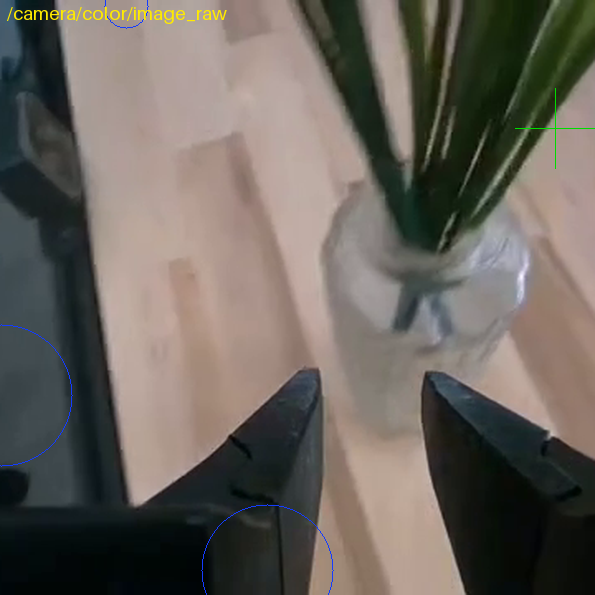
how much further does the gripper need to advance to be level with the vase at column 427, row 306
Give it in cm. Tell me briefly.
Close to 2.3 cm.
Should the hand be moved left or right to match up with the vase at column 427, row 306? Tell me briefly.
Right!
